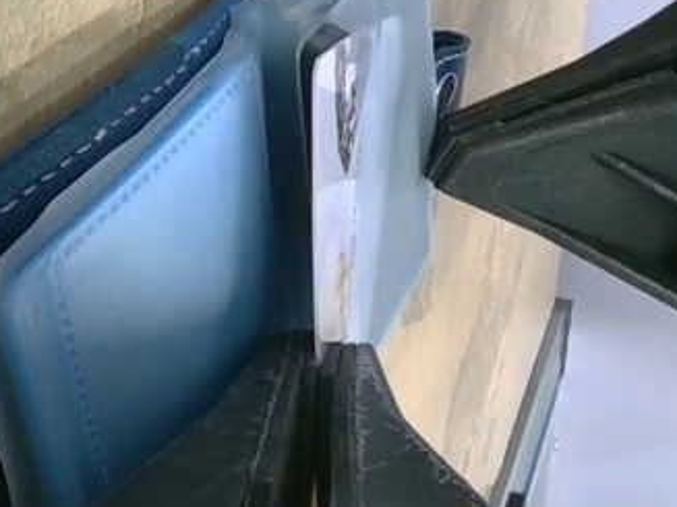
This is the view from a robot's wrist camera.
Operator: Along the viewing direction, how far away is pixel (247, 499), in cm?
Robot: 8.1 cm
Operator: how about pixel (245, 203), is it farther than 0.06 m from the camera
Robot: yes
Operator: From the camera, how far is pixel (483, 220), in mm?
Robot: 364 mm
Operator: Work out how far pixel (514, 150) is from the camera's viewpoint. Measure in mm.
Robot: 199 mm
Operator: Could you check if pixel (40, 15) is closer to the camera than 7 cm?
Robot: no
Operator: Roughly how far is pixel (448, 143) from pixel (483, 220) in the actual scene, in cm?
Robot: 16.9 cm
